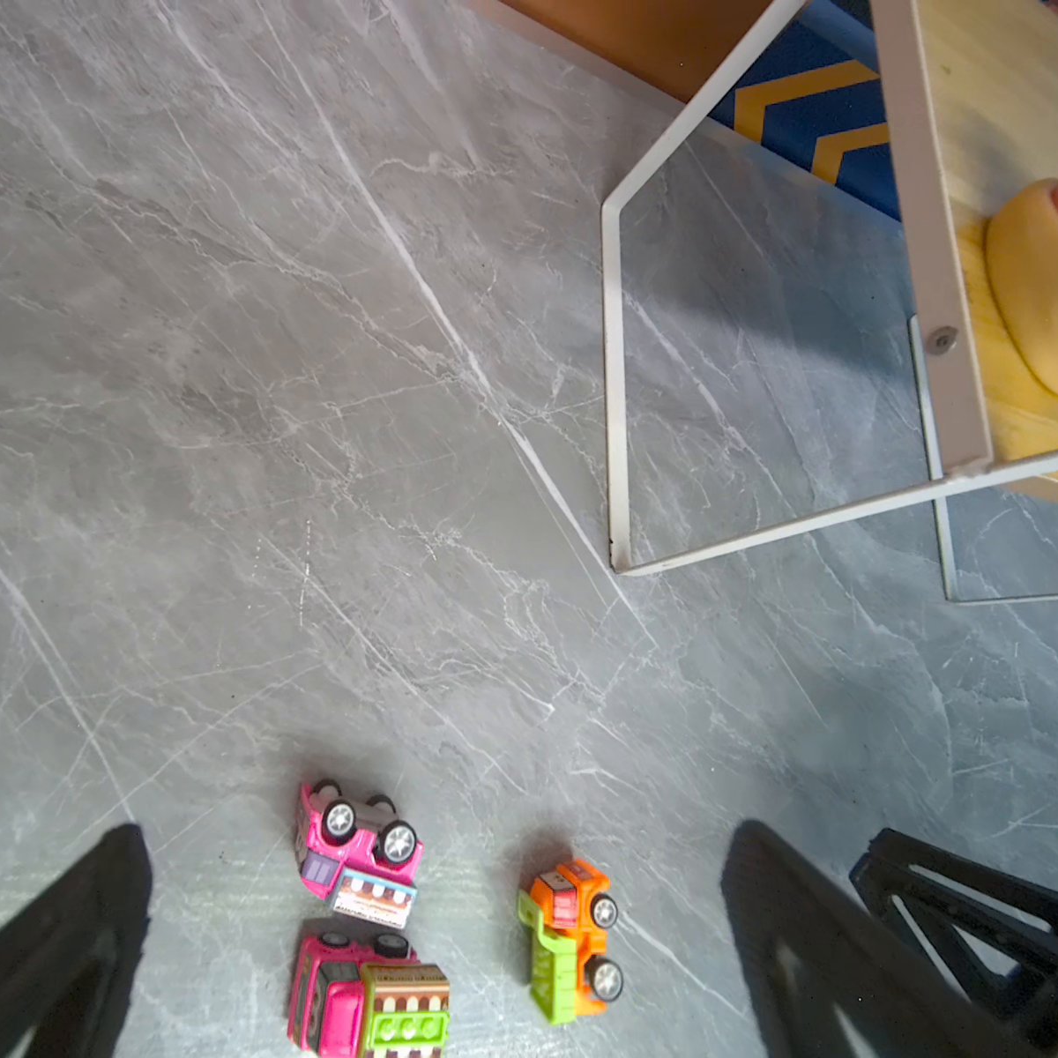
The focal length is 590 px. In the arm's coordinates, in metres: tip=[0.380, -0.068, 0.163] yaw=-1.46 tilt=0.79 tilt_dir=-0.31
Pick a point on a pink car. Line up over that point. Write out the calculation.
Pink car: at (354, 843)
Spot straight below the gripper: (287, 753)
Error right in the image ≈ 0.019 m
Error up in the image ≈ -0.025 m
Image right, in the arm's axes = (cos(yaw), sin(yaw)) = (cos(-1.46), sin(-1.46)) = (0.111, -0.994)
Image up, in the arm's axes = (-sin(yaw), cos(yaw)) = (0.994, 0.111)
Move = error right × image right + error up × image up = 0.019 × (0.111, -0.994) + (-0.025) × (0.994, 0.111) = (-0.023, -0.022) m
New position = tip + move = (0.380, -0.068) + (-0.023, -0.022) = (0.357, -0.090) m
Distance to move = √((-0.023)² + (-0.022)²) = 0.032 m
Lined up already (within 0.02 m)? 0.032 ≥ 0.02, so no
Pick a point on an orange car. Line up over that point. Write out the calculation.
Orange car: at (566, 909)
Spot straight below the gripper: (287, 753)
Error right in the image ≈ 0.109 m
Error up in the image ≈ -0.058 m
Image right, in the arm's axes = (cos(yaw), sin(yaw)) = (cos(-1.46), sin(-1.46)) = (0.111, -0.994)
Image up, in the arm's axes = (-sin(yaw), cos(yaw)) = (0.994, 0.111)
Move = error right × image right + error up × image up = 0.109 × (0.111, -0.994) + (-0.058) × (0.994, 0.111) = (-0.046, -0.115) m
New position = tip + move = (0.380, -0.068) + (-0.046, -0.115) = (0.334, -0.183) m
Distance to move = √((-0.046)² + (-0.115)²) = 0.124 m
Lined up already (within 0.02 m)? 0.124 ≥ 0.02, so no
